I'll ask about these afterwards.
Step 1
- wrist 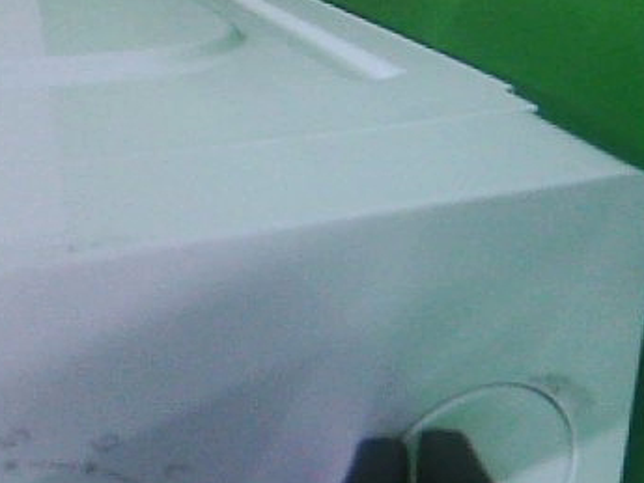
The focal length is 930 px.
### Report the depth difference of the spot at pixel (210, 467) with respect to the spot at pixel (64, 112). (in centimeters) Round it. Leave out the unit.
-3

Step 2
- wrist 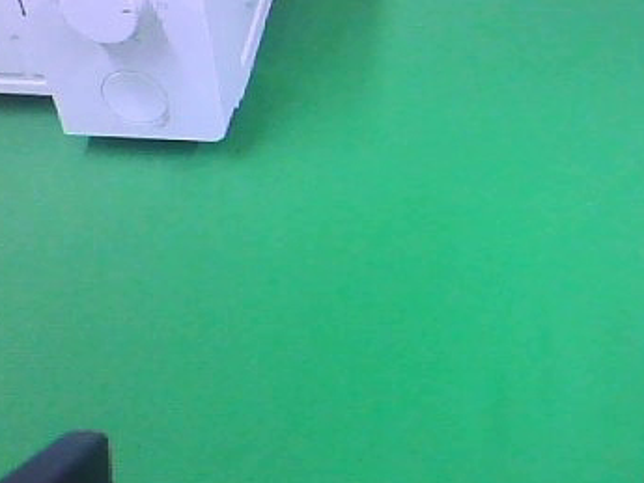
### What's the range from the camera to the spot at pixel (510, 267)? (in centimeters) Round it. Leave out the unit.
47

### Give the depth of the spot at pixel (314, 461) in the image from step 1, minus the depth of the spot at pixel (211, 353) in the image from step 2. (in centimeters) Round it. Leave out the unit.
-33

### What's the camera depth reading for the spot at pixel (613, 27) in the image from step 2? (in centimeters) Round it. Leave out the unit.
61

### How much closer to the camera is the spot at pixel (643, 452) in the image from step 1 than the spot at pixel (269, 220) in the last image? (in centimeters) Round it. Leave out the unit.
35

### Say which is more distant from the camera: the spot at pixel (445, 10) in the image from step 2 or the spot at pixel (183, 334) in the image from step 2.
spot at pixel (445, 10) in the image from step 2

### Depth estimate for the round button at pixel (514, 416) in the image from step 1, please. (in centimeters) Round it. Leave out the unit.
12

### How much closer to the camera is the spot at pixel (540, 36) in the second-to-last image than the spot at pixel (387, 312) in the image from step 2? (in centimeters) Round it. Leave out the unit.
29

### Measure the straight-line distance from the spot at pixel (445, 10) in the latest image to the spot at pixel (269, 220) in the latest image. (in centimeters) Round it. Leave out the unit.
23

